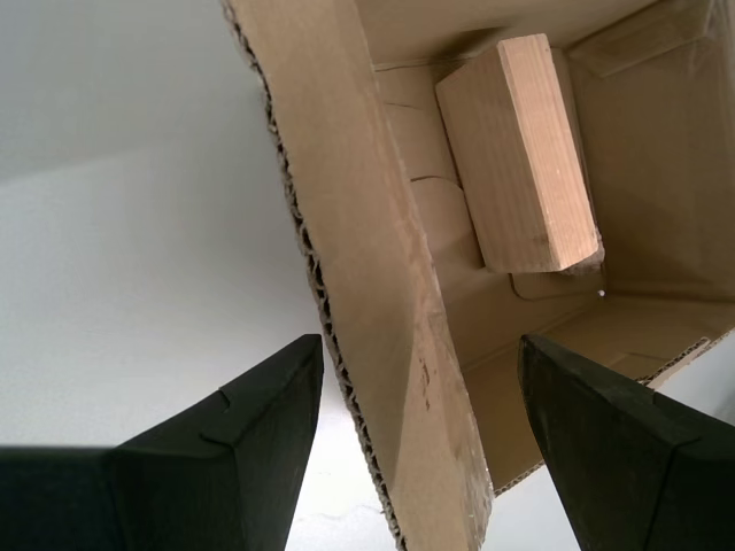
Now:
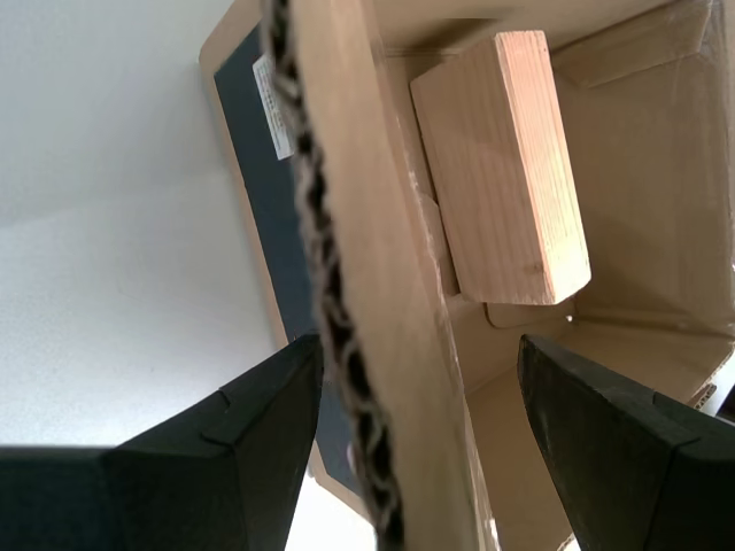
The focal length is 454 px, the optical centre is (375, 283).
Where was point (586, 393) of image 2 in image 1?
on the gripper
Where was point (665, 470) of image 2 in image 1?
on the gripper
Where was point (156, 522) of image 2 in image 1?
on the gripper
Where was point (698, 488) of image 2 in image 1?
on the gripper
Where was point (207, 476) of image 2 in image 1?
on the gripper
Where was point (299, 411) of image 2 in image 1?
on the gripper
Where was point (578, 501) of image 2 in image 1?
on the gripper
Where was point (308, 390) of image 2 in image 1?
on the gripper
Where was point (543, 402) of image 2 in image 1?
on the gripper
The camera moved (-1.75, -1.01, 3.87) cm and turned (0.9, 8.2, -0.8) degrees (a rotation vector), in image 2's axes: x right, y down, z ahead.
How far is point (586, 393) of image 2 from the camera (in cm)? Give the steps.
Same point in image 1: it moves with the camera, so can't triangulate
Depth ≈ 7.6 cm
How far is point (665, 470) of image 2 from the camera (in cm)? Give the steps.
Same point in image 1: it moves with the camera, so can't triangulate
Depth ≈ 5.9 cm
